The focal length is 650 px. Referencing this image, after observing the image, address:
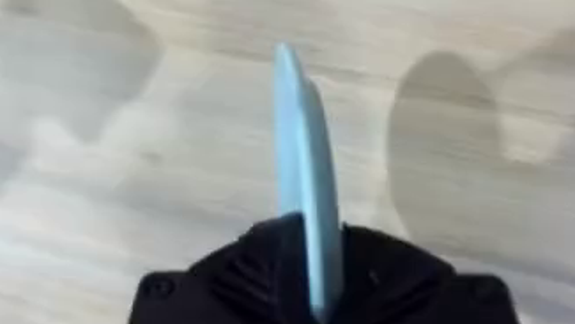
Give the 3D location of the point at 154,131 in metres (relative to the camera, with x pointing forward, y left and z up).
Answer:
(0.432, 0.087, 0.020)

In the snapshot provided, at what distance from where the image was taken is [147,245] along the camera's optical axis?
444mm

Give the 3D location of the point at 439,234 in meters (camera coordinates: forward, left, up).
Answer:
(0.383, -0.091, -0.044)

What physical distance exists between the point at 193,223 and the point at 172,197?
0.02 m

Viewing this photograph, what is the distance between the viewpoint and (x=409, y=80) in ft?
1.24

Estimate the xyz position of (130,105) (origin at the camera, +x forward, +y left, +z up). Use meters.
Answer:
(0.435, 0.104, 0.037)

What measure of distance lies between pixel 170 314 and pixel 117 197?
32.0 centimetres

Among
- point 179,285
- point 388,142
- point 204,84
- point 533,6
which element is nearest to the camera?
point 179,285

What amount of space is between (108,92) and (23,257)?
14.2cm

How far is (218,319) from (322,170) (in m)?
0.05

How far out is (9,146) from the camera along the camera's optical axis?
1.536ft

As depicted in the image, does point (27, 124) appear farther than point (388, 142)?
Yes

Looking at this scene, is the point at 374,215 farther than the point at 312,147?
Yes

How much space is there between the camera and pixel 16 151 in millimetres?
467

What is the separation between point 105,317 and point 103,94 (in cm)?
15.7

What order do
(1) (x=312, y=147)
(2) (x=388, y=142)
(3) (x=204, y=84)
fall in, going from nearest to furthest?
(1) (x=312, y=147)
(2) (x=388, y=142)
(3) (x=204, y=84)

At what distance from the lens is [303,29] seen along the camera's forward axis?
39.2cm

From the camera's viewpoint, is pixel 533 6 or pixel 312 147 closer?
pixel 312 147

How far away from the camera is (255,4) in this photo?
40.0 cm

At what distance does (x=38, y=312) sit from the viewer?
47.9 cm

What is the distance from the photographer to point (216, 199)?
0.42 metres

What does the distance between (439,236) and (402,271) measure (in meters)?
0.24

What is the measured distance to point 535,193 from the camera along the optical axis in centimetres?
36.4
